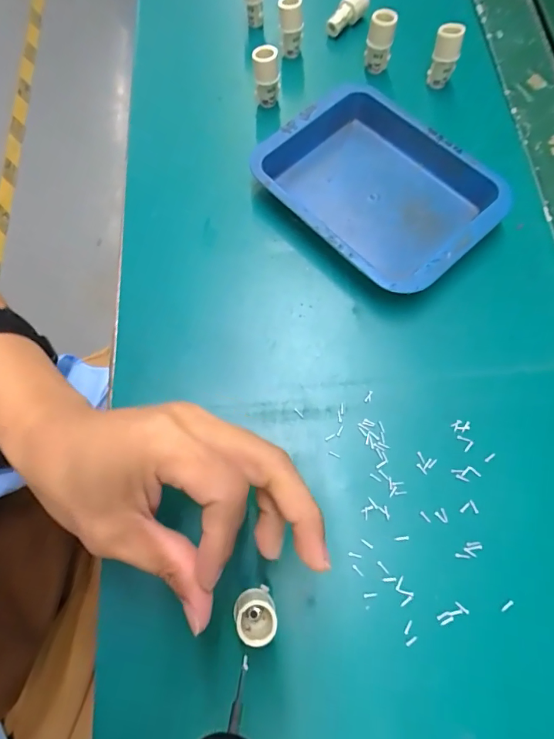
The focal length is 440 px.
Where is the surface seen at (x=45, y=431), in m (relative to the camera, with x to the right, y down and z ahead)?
(-0.109, 0.029, 0.205)

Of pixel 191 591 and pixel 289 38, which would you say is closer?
pixel 191 591

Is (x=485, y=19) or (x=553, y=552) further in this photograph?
(x=485, y=19)

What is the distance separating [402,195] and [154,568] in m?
0.292

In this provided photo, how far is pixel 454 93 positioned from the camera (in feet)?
1.184

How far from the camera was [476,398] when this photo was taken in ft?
0.910

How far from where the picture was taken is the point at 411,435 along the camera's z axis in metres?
0.274

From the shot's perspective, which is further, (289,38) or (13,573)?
(289,38)

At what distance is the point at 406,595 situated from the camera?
0.249m

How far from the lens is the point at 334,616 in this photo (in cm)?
24.5

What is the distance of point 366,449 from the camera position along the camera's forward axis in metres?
0.271

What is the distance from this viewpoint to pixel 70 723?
37.4 centimetres

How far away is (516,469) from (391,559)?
0.091 m

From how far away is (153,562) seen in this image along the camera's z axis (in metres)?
0.185

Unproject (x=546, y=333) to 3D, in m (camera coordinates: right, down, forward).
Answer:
(0.174, -0.024, 0.290)

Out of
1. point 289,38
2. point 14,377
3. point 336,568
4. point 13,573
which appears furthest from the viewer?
point 289,38

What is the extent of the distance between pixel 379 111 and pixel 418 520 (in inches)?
11.03

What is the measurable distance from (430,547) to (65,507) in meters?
0.193

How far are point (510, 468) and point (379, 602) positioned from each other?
0.356 feet

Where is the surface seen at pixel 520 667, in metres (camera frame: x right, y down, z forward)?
(0.125, 0.153, 0.240)

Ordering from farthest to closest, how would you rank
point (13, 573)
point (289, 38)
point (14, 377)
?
1. point (289, 38)
2. point (13, 573)
3. point (14, 377)

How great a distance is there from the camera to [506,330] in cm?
28.9

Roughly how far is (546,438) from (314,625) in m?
0.172
